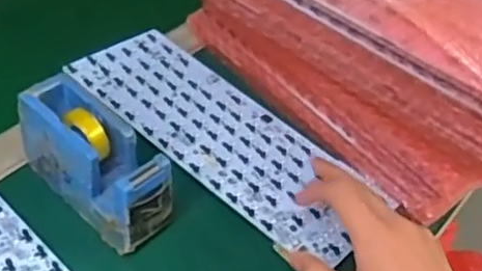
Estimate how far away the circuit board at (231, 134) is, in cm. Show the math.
Edges: (80, 59), (350, 253)
Real size ≈ 30.2 cm
Size in the image = √((350 − 80)² + (253 − 59)²) = 332 px
Focal length ≈ 660 px
Depth = focal length × real size ÷ size in the image = 660 × 30.2 ÷ 332 = 60.0 cm
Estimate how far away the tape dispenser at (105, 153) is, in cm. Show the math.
Edges: (26, 89), (162, 227)
Real size ≈ 15.1 cm
Size in the image = √((162 − 26)² + (227 − 89)²) = 194 px
Depth = focal length × real size ÷ size in the image = 660 × 15.1 ÷ 194 = 51.4 cm
